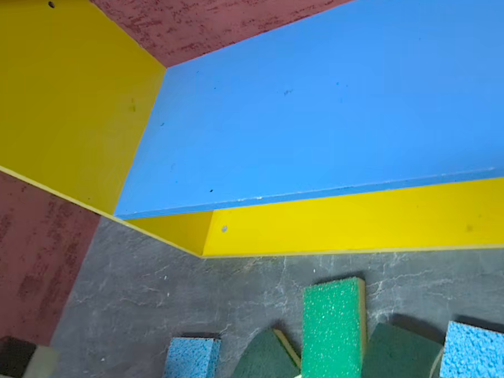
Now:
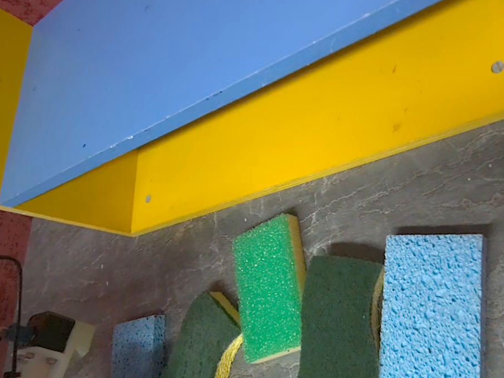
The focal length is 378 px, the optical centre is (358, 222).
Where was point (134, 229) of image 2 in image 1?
[205, 253]
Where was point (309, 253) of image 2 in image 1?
[371, 316]
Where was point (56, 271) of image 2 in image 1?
[118, 270]
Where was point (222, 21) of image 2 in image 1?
[359, 129]
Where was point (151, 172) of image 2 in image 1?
hidden
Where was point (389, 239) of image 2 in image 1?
[451, 325]
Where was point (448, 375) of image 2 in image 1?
out of view
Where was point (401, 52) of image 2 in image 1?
hidden
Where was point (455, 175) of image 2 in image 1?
out of view
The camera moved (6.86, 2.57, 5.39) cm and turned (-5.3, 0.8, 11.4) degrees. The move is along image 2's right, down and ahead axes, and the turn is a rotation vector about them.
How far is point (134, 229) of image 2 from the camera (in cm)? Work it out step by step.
In image 1: (205, 253)
Lens distortion: small
Corrected for the turn = (205, 253) rotated by (5.3, -0.8, -11.4) degrees = (206, 248)
Parallax in x = 206 - 134 = 72 px
Pixels from centre = 206 - 358 = -152 px
Depth = (focal length × move right - pixels from centre × move ahead) / parallax = (378 × 6.86 - (-152) × 5.39) / 72 = (2593.08 - (-819.28)) / 72 = 3412.36 / 72 = 47.4 cm
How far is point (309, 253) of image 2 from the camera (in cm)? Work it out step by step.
In image 1: (371, 316)
Lens distortion: small, but non-square pixels can throw off triangulation
Estimated depth ≈ 35.5 cm
